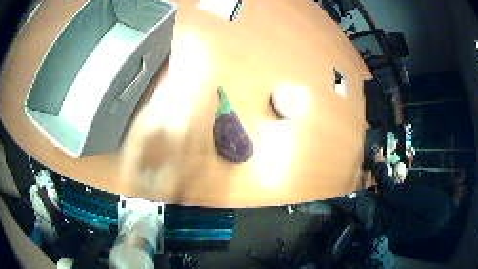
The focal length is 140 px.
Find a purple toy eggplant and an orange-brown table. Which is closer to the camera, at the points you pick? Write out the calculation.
Purple toy eggplant: pixel (233, 132), depth ≈ 33.9 cm
Orange-brown table: pixel (239, 54), depth ≈ 43.1 cm
Compare the depths: 33.9 < 43.1
Closer: purple toy eggplant
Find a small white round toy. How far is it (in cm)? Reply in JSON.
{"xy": [290, 100], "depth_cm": 45.7}
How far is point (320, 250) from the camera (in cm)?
176.6
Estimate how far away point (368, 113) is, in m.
0.93
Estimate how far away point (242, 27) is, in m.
0.44
